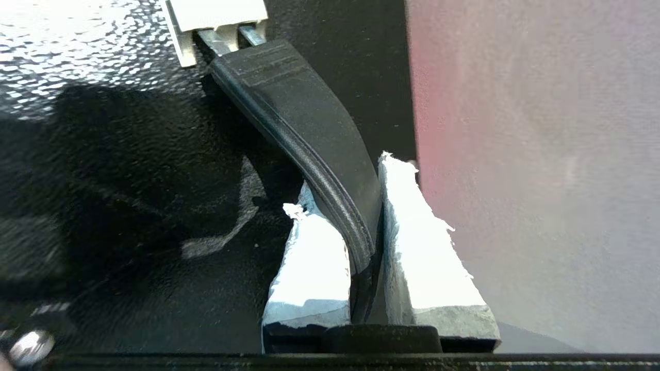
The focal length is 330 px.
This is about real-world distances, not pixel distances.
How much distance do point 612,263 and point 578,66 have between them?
0.16m

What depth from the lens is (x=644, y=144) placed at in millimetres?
213

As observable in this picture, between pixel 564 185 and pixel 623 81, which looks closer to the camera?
pixel 623 81

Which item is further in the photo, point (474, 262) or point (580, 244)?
point (474, 262)

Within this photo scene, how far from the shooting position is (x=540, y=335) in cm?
34.9

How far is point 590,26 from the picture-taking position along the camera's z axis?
0.21m

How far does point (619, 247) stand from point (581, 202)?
0.134 ft

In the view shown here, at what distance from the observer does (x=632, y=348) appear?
0.28 metres

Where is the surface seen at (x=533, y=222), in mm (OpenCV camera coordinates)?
(184, 32, 300)

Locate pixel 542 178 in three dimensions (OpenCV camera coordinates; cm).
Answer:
(17.7, -0.8, 27.6)

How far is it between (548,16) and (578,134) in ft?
0.28

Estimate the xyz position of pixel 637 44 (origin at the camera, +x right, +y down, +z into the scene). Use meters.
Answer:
(0.182, -0.085, 0.197)

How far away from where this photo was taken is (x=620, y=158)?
0.745 ft

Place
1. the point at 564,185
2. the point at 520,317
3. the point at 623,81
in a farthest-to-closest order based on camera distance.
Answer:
the point at 520,317 → the point at 564,185 → the point at 623,81

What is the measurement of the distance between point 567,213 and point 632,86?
0.353 ft

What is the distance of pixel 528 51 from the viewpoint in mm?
245

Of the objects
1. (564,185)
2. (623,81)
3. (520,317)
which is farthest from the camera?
(520,317)

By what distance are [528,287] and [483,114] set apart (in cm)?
18.2

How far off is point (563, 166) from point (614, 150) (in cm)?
3.6

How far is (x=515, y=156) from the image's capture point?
28.9cm

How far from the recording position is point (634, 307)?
0.856ft

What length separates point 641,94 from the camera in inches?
8.04

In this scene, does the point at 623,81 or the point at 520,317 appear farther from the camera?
the point at 520,317
